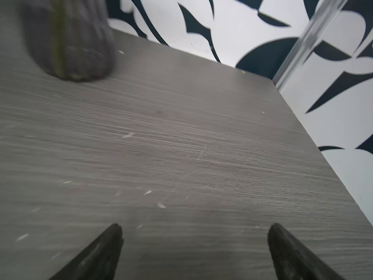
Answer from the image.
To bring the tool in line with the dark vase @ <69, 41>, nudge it left.
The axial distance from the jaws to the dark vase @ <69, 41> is 0.16 meters.
